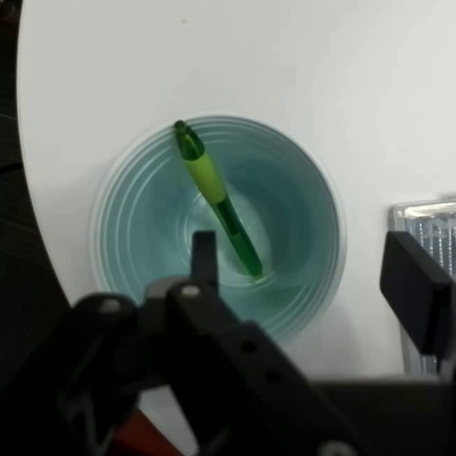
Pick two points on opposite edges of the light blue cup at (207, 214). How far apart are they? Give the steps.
Actual size: about 9.3 cm
Edge pixels: (101, 186), (345, 251)
Size in pixels = sqrt((345 - 101)^2 + (251 - 186)^2) = 253 px
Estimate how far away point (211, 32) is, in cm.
31.0
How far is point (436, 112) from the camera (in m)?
0.288
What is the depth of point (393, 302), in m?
0.161
